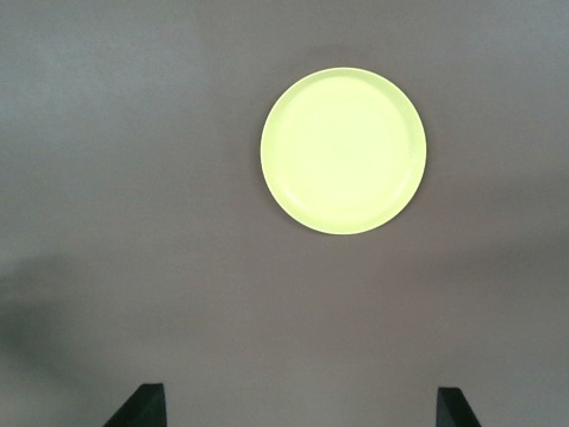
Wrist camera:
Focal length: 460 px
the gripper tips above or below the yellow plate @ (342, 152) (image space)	below
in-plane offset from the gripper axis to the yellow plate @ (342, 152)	2.1 cm to the right / 10.6 cm up
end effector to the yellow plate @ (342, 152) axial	37.5 cm
